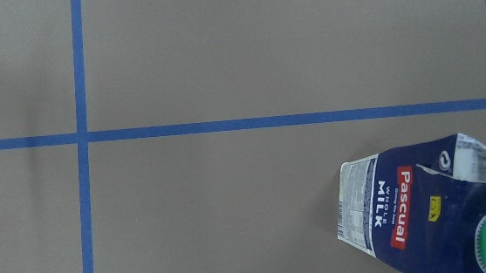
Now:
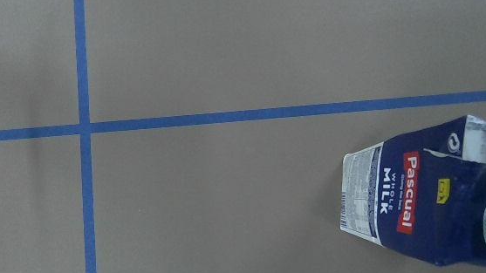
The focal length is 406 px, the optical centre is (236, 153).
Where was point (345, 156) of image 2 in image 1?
[343, 165]
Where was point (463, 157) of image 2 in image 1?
[454, 176]
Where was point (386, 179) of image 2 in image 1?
[381, 192]
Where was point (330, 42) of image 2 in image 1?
[327, 50]
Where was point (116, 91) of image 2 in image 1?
[113, 99]
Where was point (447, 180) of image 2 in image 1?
[438, 198]
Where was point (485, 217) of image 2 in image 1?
[477, 236]
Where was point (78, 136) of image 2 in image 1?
[76, 145]
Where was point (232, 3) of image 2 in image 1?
[229, 12]
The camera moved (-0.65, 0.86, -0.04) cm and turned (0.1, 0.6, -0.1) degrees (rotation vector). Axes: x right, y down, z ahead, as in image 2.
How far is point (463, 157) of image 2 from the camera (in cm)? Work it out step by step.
Same point in image 1: (454, 176)
Lens distortion: small
With the camera's turn undone = (454, 176) rotated by (-0.1, -0.6, 0.1) degrees = (449, 177)
Shift in y = 177 − 157 = 20 px
Pixels from centre = 177 − 153 = 24 px
Depth = (focal length × move down − pixels from centre × move ahead) / shift = (406 × 0.86 − 24 × (-0.04)) / 20 = (349.16 − (-0.96)) / 20 = 350.12 / 20 = 17.5 cm
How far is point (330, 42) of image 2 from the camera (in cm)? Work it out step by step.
Same point in image 1: (327, 50)
Lens distortion: small
With the camera's turn undone = (327, 50) rotated by (-0.1, -0.6, 0.1) degrees = (323, 51)
Shift in y = 51 − 42 = 9 px, too small to triangulate
Depth by eye ≈ 38.9 cm
